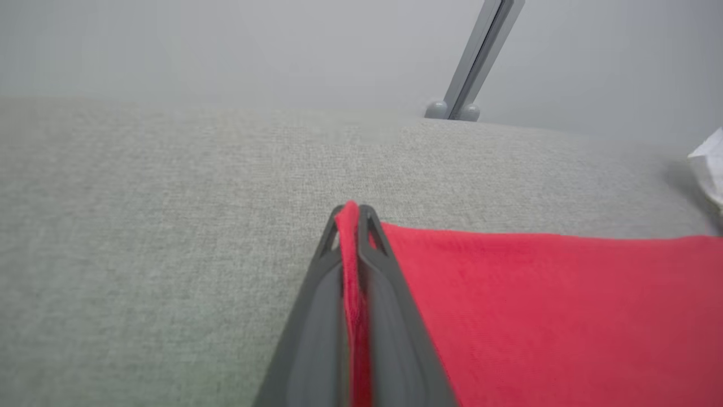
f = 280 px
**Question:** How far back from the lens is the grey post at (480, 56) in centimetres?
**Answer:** About 48.1 cm

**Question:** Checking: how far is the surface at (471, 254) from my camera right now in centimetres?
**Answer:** About 13.1 cm

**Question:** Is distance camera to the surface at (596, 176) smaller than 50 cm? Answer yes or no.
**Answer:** Yes

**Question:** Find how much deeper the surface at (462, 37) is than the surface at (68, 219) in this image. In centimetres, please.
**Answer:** About 32.9 cm

